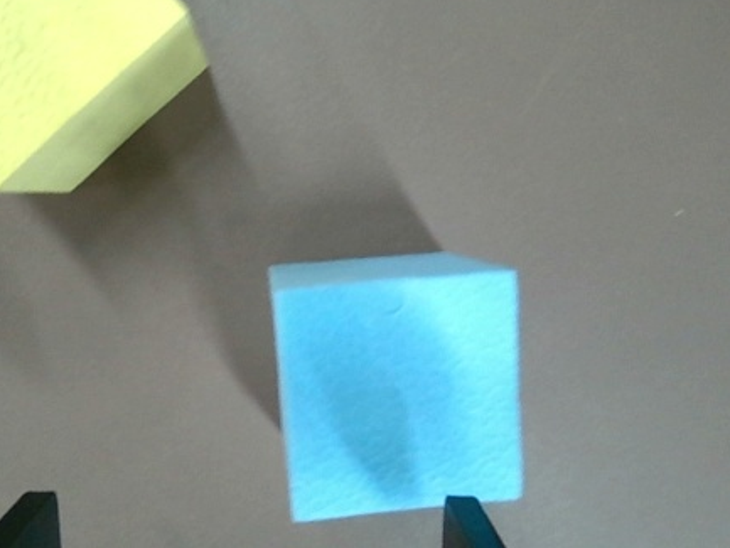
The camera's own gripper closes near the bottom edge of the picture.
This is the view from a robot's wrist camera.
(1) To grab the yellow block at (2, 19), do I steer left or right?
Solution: left
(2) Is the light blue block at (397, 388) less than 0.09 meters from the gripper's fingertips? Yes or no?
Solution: yes
